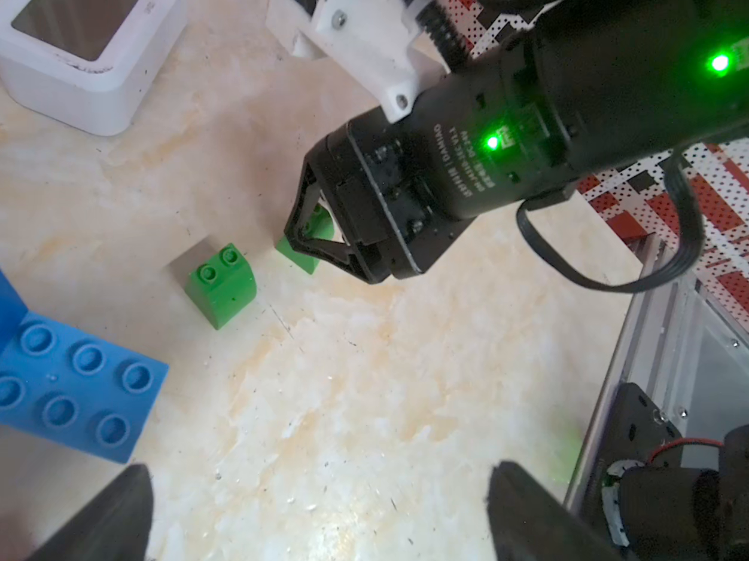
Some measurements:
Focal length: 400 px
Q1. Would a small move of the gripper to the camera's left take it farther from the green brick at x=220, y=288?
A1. No.

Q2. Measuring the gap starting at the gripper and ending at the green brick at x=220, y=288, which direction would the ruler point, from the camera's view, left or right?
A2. Left.

